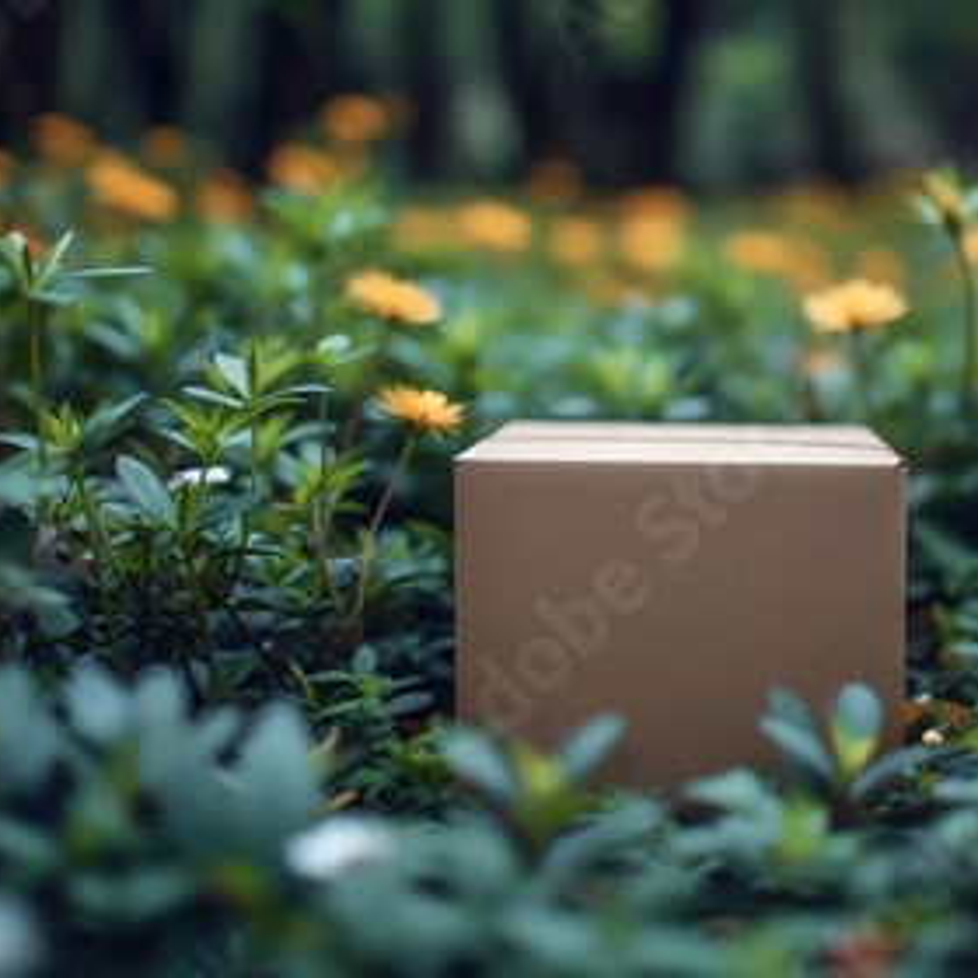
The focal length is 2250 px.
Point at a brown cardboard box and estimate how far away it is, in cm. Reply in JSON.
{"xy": [675, 585], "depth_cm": 91.2}
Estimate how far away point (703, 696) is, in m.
0.916
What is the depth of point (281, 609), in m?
0.968
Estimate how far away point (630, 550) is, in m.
0.907
